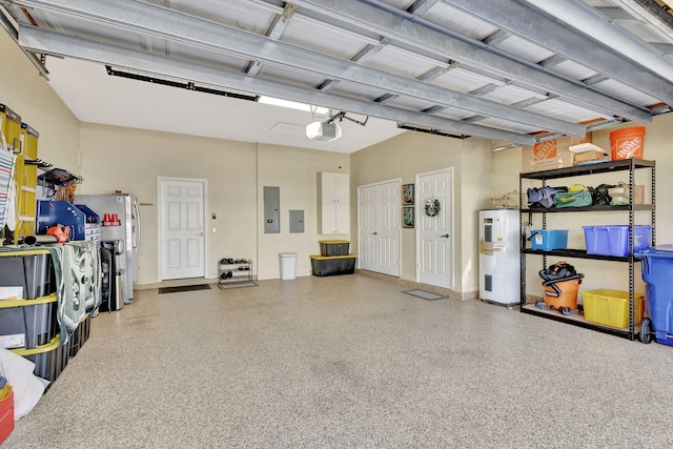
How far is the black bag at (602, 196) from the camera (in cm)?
409.0
